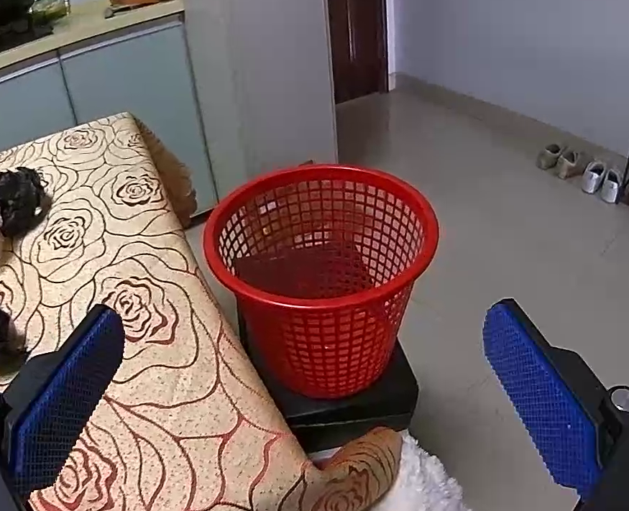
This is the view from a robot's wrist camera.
Seen from the camera, the surface at x=435, y=104 lies at a depth of 2259 millimetres.
The depth of the surface at x=210, y=497 is 201 millimetres.
The surface at x=180, y=373 lies at roughly 267 millimetres from the camera.
Of the surface at x=243, y=113 and the surface at x=620, y=211, the camera is farther from the surface at x=620, y=211.
The depth at the surface at x=370, y=426 is 486 millimetres.
The estimated depth of the surface at x=27, y=376 from the camera is 74 millimetres.
The 3D distance between the surface at x=435, y=104 and the surface at x=370, y=426 comes to 2129 millimetres.
Measured point to point, the surface at x=27, y=376 and the surface at x=180, y=373 are 202 millimetres apart.
